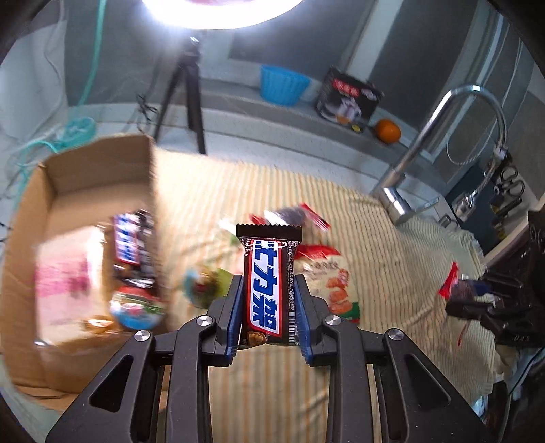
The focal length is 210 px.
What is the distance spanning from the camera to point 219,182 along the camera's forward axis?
10.63 inches

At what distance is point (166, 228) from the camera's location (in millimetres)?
205

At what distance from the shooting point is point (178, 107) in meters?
0.360

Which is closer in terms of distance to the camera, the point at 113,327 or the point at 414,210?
the point at 113,327

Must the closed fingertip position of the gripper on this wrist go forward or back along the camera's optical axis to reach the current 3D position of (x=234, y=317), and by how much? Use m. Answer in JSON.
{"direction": "back", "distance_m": 0.046}

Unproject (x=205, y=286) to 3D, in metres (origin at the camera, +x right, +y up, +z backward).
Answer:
(-0.054, -0.050, -0.168)

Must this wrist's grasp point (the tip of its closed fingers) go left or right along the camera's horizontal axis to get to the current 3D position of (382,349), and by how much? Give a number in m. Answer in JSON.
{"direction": "right", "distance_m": 0.044}

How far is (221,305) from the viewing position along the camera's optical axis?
0.092 metres

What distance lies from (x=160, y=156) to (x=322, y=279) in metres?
0.279

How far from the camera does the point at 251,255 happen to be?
12.0cm

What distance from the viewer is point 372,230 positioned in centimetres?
29.7

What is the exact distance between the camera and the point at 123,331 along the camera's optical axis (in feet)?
0.366

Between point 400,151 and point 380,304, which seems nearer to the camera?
point 380,304

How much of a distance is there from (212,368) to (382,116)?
70.0cm

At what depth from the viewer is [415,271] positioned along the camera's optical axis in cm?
27.3

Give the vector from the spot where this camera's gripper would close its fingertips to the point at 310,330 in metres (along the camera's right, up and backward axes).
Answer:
(0.016, -0.005, 0.056)

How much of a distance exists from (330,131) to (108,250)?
44.5 centimetres

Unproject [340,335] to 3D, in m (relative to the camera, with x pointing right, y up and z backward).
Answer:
(0.027, -0.041, -0.070)

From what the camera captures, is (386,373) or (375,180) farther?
(375,180)

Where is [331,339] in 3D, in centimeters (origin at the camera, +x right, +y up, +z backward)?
(2.4, -4.4, -7.1)

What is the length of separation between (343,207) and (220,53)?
0.458m

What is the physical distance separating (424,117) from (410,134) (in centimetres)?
8.9

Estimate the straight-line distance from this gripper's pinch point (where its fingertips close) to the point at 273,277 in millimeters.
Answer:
20

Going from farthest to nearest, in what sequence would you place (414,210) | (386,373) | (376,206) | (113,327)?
(376,206), (414,210), (113,327), (386,373)

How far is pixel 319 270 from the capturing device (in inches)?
8.24

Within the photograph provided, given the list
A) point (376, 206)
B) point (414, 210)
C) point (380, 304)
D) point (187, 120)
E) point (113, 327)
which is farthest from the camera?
point (187, 120)

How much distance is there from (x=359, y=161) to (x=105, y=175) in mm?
502
